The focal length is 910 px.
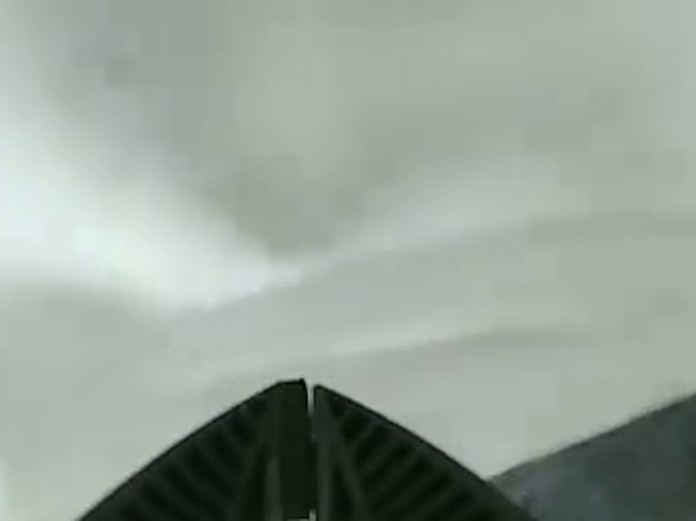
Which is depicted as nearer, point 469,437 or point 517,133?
point 517,133

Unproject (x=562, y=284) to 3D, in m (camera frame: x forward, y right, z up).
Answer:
(0.152, 0.036, -0.004)

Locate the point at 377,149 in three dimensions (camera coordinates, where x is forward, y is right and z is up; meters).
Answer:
(0.140, 0.005, 0.017)

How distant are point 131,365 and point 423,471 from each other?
6.5cm

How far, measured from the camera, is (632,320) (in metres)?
0.155

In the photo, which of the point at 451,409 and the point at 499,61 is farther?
the point at 451,409

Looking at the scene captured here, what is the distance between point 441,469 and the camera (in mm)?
109

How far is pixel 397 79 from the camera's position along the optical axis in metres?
0.136

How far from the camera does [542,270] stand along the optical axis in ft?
0.494

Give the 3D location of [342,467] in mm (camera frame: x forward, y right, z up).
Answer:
(113, -1, -26)

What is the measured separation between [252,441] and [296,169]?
0.045 metres

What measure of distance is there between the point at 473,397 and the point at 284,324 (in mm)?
37

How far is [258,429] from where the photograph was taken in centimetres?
11.9

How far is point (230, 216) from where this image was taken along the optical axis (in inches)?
5.68

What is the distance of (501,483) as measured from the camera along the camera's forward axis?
0.562 feet

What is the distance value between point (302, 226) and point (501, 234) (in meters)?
0.032

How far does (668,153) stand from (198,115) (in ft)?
0.241

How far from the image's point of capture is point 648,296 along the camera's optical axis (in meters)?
0.153

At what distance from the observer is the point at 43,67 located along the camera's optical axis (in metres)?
0.133

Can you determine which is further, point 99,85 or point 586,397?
point 586,397
